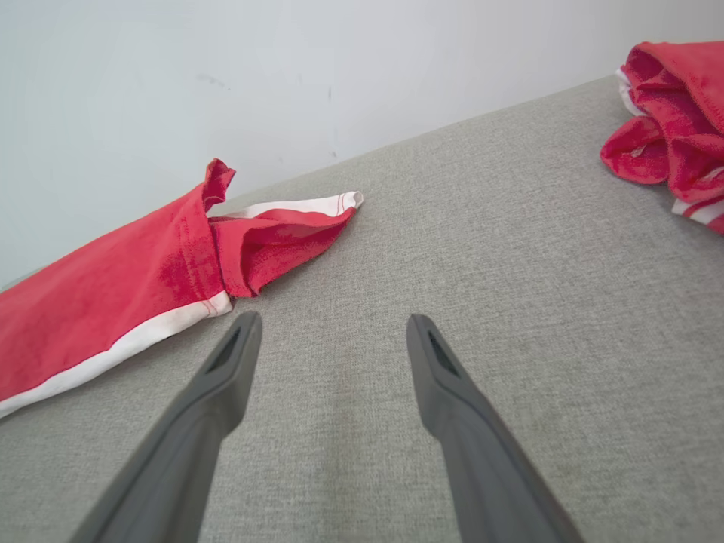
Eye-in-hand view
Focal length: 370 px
**Question:** If I drew a straight line from pixel (40, 342) to pixel (374, 111), how long would it be in inches? Answer in JSON.
**Answer:** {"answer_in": 19.8}

**Question:** Tell me which of pixel (682, 427) and pixel (328, 414) is more distant from the lens. Answer in JSON.
**Answer:** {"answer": "pixel (328, 414)"}

**Question:** which of pixel (173, 270) and pixel (374, 111) does the camera see from farther away
Answer in JSON.
**Answer:** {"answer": "pixel (374, 111)"}

**Question:** Please report the distance between the lens and pixel (40, 342). In inches, please. Answer in JSON.
**Answer:** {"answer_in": 8.3}

**Question:** Give the depth of pixel (216, 314) relative to the camera. In inches, please. Answer in JSON.
**Answer:** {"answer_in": 8.8}

**Question:** For this image, determine the depth of pixel (38, 340). In inches, please. Answer in JSON.
**Answer:** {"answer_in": 8.3}

**Question:** Any idea how far pixel (38, 340) is from pixel (682, 427) in inches? Answer in JSON.
**Answer:** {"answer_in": 12.4}

